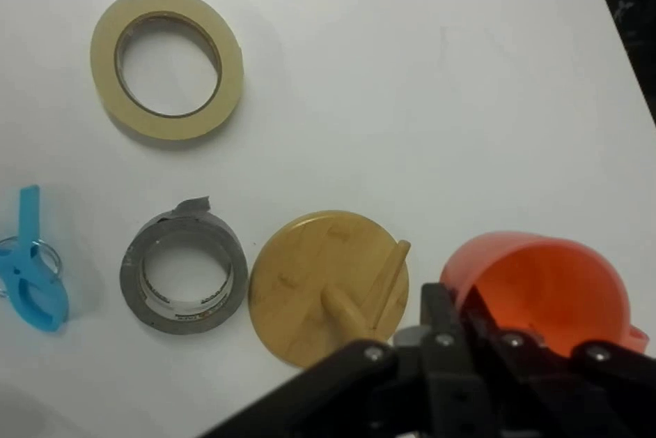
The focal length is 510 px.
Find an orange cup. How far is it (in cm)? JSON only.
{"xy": [549, 287], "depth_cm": 18.9}
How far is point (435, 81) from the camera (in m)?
0.498
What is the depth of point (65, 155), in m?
0.424
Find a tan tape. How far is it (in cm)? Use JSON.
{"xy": [181, 130], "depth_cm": 42.5}
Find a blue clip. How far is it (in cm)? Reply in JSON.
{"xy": [17, 263], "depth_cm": 41.1}
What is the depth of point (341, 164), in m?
0.491
